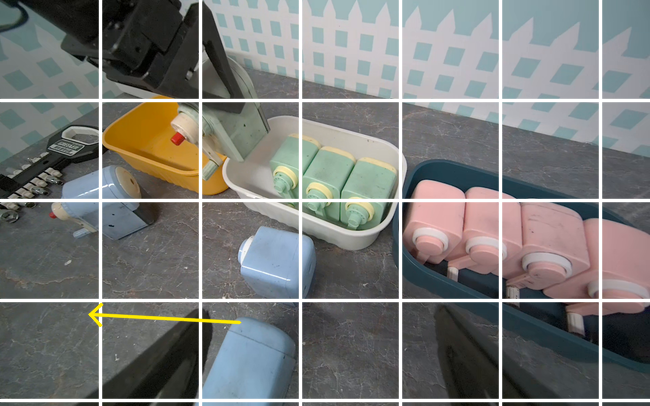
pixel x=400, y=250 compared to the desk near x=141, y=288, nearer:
pixel x=400, y=250
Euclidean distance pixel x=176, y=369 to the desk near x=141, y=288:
0.285 metres
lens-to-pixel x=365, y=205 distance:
0.264 metres
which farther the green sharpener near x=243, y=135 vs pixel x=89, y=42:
the green sharpener near x=243, y=135
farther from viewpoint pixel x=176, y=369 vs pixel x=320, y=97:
pixel x=320, y=97
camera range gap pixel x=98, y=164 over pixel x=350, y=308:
0.169 metres
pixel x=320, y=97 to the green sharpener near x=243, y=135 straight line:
0.348 metres
